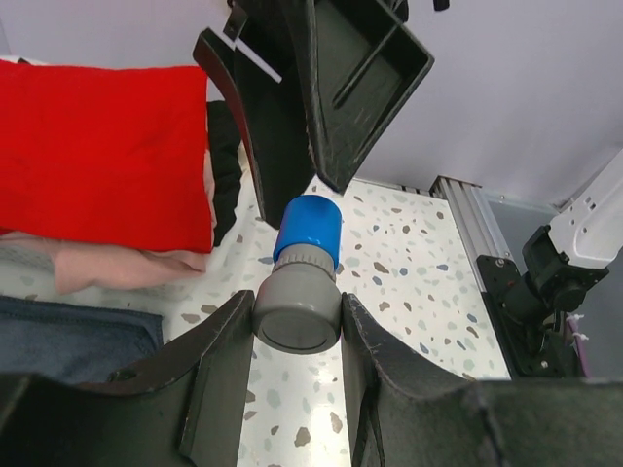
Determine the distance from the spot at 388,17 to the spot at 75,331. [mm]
387
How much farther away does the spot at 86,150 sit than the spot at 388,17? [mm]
202
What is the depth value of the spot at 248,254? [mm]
503
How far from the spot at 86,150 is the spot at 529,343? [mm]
586
